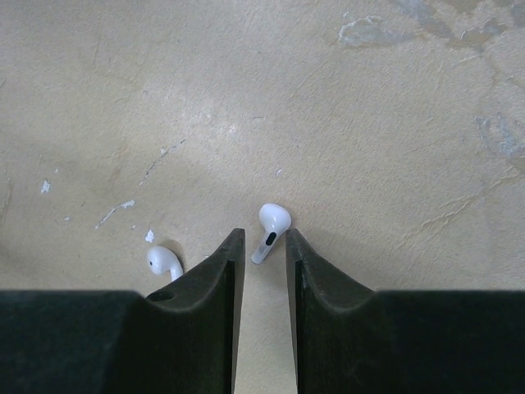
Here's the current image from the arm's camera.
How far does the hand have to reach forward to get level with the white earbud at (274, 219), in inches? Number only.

0.5

